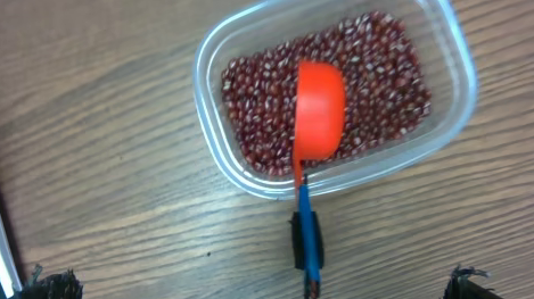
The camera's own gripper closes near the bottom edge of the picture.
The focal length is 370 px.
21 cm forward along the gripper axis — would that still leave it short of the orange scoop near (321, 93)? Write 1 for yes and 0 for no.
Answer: 0
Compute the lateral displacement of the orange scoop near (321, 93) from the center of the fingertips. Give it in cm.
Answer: 3.2 cm to the right
